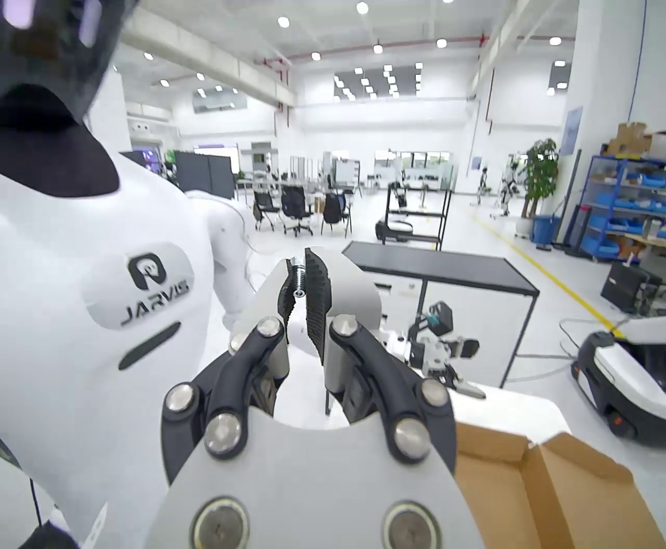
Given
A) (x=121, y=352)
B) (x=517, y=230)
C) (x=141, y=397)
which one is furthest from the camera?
(x=517, y=230)

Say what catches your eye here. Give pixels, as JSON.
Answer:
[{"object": "small threaded metal bolt", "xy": [296, 280]}]

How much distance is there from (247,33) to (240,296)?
681.8 centimetres

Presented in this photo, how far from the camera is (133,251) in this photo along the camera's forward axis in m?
0.226

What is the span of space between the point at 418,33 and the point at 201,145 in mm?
5634

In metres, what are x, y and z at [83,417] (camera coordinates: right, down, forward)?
(-0.206, 0.133, 0.209)

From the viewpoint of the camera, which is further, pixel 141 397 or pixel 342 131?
pixel 342 131

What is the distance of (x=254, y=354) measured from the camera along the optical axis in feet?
0.255

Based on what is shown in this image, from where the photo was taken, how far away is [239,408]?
62 mm

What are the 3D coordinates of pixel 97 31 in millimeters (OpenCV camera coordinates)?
(-187, -199, 191)

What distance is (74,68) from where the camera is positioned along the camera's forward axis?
0.195 metres

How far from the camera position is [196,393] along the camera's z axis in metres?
0.071

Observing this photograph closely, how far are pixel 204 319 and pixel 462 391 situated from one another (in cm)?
46.3

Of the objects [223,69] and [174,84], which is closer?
[223,69]

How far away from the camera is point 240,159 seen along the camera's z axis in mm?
6109

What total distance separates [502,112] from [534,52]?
1.321 metres

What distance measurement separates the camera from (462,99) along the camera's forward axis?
5.565m

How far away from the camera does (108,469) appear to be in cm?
24.6
